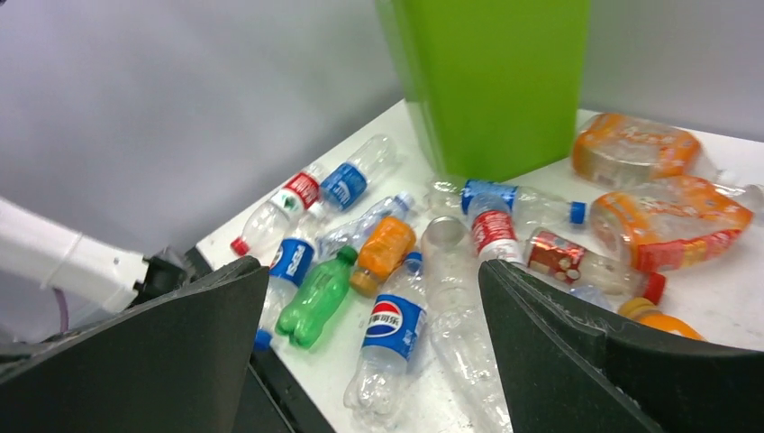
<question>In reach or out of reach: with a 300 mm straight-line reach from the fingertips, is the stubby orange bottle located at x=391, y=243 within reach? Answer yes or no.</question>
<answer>no</answer>
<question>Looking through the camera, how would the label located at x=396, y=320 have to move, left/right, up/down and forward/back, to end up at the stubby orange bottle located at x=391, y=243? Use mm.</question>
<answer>3 left, then 85 up, then 98 forward</answer>
